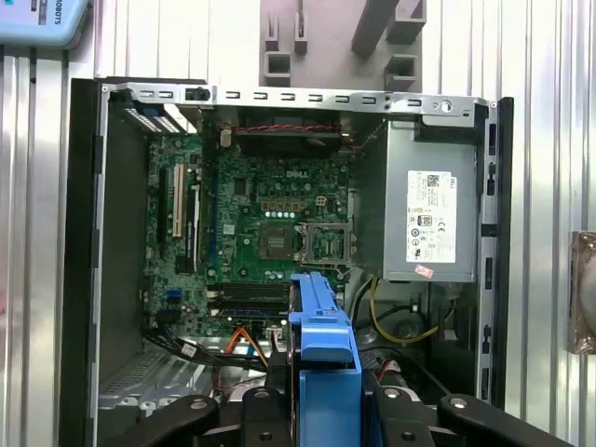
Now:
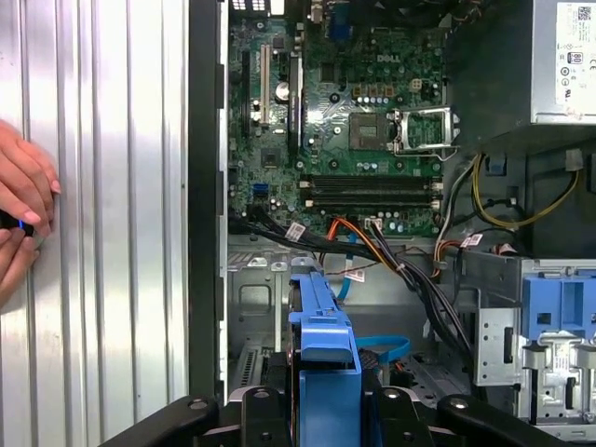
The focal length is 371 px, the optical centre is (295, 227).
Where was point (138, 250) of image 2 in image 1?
hidden
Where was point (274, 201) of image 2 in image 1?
[184, 307]
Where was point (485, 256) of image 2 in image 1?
hidden
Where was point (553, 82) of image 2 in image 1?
[404, 242]
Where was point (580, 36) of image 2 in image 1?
[429, 201]
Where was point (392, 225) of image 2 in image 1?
hidden
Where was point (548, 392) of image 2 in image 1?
out of view
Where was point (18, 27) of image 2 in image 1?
out of view
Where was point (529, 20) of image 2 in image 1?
[384, 184]
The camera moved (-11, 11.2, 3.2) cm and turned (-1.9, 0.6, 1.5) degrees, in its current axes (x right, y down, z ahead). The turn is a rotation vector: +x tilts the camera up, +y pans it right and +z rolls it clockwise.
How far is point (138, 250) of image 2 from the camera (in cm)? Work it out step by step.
Same point in image 1: hidden, so can't triangulate
Depth ≈ 43.1 cm
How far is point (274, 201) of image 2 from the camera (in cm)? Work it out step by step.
Same point in image 1: (184, 307)
Lens distortion: small
Without the rotation = (184, 307) rotated by (1.9, -0.6, -1.5) degrees = (182, 297)
Shift in y = 297 - 201 = 96 px
Pixels from centre = 297 - 227 = 70 px
Depth = (focal length × move down - pixels from centre × move ahead) / shift = (371 × 11.2 - 70 × 3.2) / 96 = (4155.2 - 224) / 96 = 3931.2 / 96 = 40.9 cm
